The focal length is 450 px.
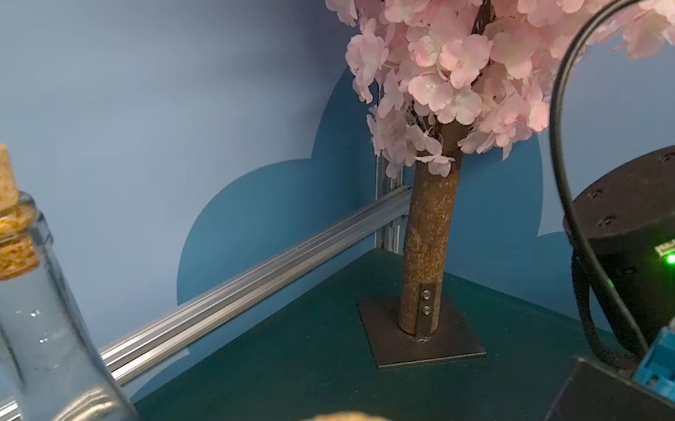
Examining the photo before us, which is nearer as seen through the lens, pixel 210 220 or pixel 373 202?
pixel 210 220

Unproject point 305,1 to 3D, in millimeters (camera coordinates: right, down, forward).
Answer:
(-37, -227, 596)

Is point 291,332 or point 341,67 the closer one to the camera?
point 291,332

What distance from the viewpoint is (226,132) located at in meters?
0.546

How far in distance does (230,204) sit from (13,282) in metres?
0.426

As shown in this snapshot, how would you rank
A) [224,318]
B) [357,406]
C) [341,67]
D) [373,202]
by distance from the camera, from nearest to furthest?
1. [357,406]
2. [224,318]
3. [341,67]
4. [373,202]

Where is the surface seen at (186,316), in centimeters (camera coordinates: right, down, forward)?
(-17.0, 11.6, 50.6)

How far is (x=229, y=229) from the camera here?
22.79 inches

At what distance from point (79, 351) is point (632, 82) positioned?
64.4 cm

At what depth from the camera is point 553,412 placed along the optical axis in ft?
0.348

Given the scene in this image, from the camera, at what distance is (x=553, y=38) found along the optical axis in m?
0.416

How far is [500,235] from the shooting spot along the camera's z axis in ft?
2.390

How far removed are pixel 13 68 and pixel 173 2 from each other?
153 millimetres

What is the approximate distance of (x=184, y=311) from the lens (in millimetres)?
511

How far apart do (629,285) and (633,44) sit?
23.2 centimetres

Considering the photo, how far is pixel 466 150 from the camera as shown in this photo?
462 mm

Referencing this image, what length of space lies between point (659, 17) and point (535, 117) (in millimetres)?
135

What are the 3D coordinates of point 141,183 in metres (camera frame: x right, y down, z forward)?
(-0.199, -0.021, 0.479)

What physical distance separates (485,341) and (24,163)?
1.736ft

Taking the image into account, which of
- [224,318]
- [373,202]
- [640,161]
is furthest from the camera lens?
[373,202]

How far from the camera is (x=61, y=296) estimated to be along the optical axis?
158 millimetres

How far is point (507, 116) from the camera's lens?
42.2 cm

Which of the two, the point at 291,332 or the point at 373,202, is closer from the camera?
the point at 291,332
